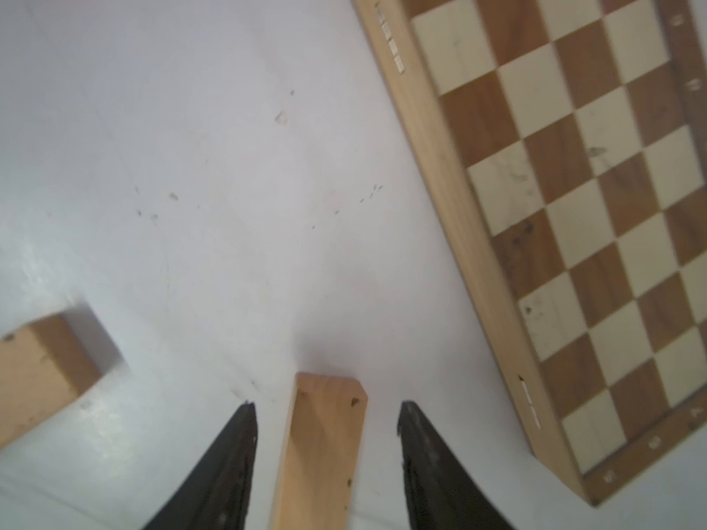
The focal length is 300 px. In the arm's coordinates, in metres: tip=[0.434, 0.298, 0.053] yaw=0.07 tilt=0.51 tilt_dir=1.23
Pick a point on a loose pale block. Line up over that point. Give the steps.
Loose pale block: at (325, 449)
Where the gripper would land: (319, 402)
Gap right in the picture ≈ 0.002 m
Gap up in the picture ≈ -0.016 m
Picture right, in the arm's axes = (cos(yaw), sin(yaw)) = (cos(0.07), sin(0.07)) = (0.998, 0.070)
Picture up, in the arm's axes = (-sin(yaw), cos(yaw)) = (-0.070, 0.998)
Move = gap right × picture right + gap up × picture up = 0.002 × (0.998, 0.070) + (-0.016) × (-0.070, 0.998) = (0.003, -0.016) m
Goal = tip + move = (0.434, 0.298) + (0.003, -0.016) = (0.437, 0.282) m
Length of the move = √(0.003² + (-0.016)²) = 0.016 m
Lined up to begin with (within 0.02 m)? 0.016 < 0.02, so yes
